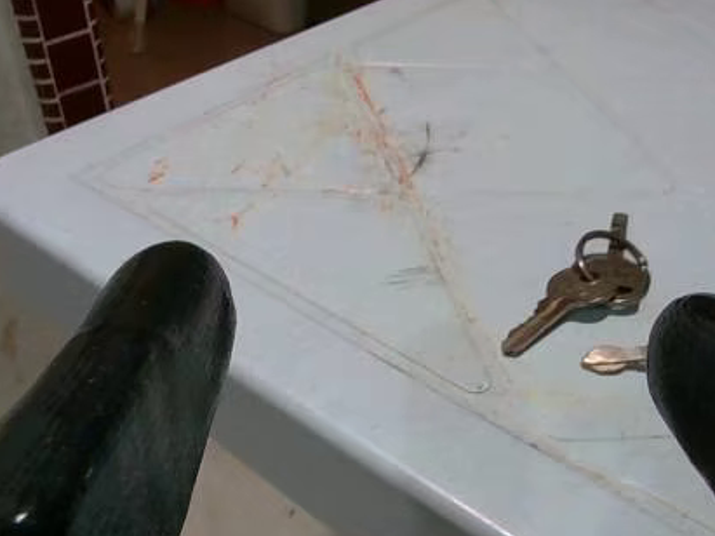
[INFO] distance camera to the pale blue table at x=677, y=60 (cm): 37.2
[INFO] lens-to-pixel x=660, y=237 distance (cm): 24.3
[INFO] depth of pixel x=578, y=40 (cm): 38.4
